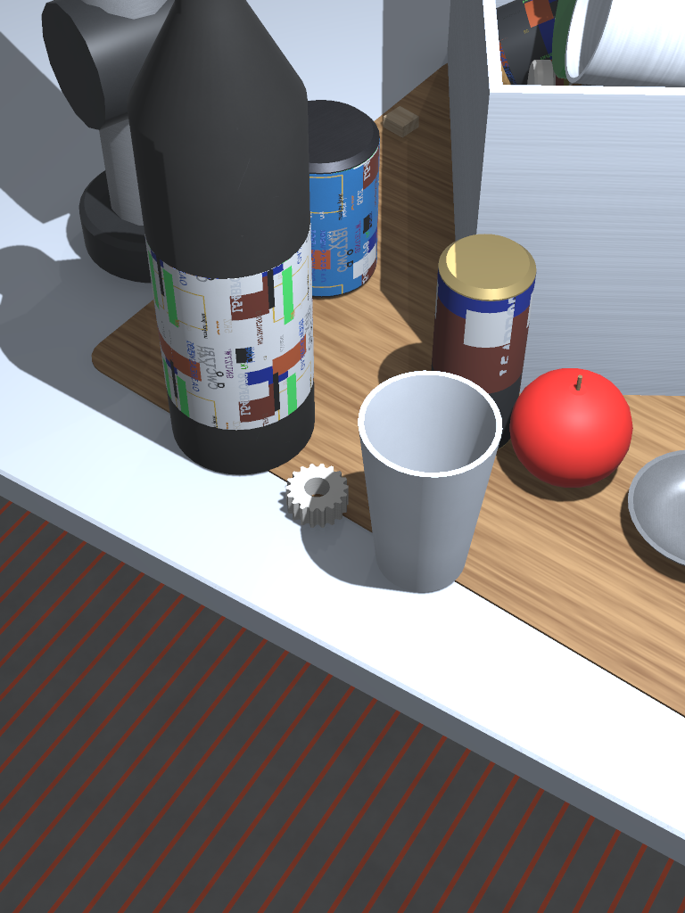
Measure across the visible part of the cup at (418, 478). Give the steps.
Physical span: about 6.5 cm
Opposite edges: (363, 463), (483, 497)
Apparent span = sqrt((483 - 363)^2 + (497 - 463)^2) = 125 px
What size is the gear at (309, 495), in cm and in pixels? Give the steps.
Physical span: about 3.5 cm
Opposite edges: (286, 495), (348, 495)
Apparent span = 348 - 286 = 62 px
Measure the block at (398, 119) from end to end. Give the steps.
Physical span: about 2.3 cm
Opposite edges: (388, 114), (414, 129)
Apparent span = sqrt((414 - 388)^2 + (129 - 114)^2) = 30 px
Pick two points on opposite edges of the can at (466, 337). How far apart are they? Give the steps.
Physical span: about 5.2 cm
Opposite edges: (434, 333), (525, 346)
Apparent span = sqrt((525 - 434)^2 + (346 - 333)^2) = 92 px
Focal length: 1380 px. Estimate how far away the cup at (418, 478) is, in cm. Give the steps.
Depth = focal length * physical span / apparent span = 1380 * 6.5 / 125 = 71.8 cm
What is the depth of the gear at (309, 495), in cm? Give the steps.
Depth = focal length * physical span / apparent span = 1380 * 3.5 / 62 = 77.9 cm
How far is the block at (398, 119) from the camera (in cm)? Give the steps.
Depth = focal length * physical span / apparent span = 1380 * 2.3 / 30 = 105.8 cm
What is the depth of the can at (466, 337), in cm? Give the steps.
Depth = focal length * physical span / apparent span = 1380 * 5.2 / 92 = 78.0 cm
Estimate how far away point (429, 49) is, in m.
1.119
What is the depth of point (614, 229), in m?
0.765
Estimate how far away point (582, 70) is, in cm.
85.1
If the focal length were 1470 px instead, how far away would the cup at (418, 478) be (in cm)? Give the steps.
Depth = focal length * physical span / apparent span = 1470 * 6.5 / 125 = 76.4 cm
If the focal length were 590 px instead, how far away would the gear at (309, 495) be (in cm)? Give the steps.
Depth = focal length * physical span / apparent span = 590 * 3.5 / 62 = 33.3 cm
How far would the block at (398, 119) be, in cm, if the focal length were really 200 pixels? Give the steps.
Depth = focal length * physical span / apparent span = 200 * 2.3 / 30 = 15.3 cm
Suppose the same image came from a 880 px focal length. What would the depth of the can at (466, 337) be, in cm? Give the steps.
Depth = focal length * physical span / apparent span = 880 * 5.2 / 92 = 49.7 cm
